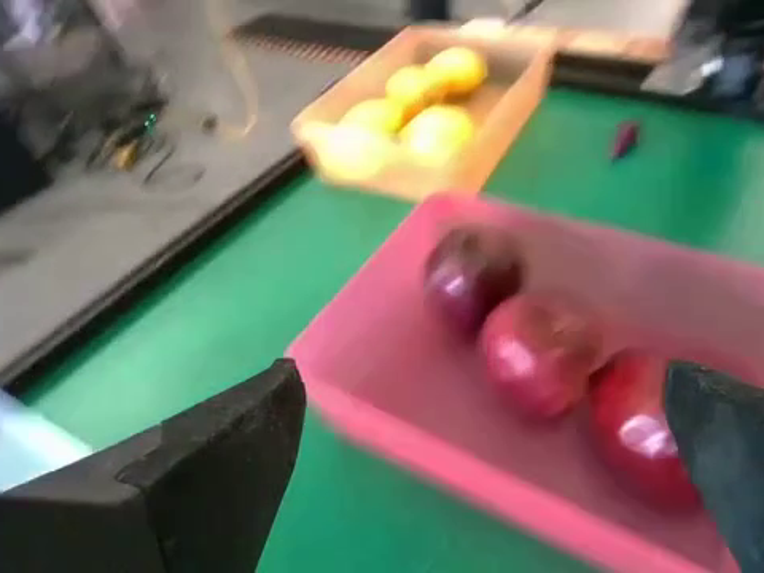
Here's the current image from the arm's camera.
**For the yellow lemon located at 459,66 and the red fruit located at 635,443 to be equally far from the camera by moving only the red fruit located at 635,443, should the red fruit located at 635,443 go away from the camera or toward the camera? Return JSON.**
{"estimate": "away from the camera"}

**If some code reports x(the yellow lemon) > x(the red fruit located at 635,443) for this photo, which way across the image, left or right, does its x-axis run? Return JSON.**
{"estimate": "left"}

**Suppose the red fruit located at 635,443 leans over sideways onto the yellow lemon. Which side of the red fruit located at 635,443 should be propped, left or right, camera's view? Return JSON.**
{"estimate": "left"}

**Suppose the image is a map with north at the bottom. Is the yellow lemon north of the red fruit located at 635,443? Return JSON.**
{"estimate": "no"}

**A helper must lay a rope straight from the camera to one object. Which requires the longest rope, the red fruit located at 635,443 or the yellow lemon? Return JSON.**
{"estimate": "the yellow lemon"}

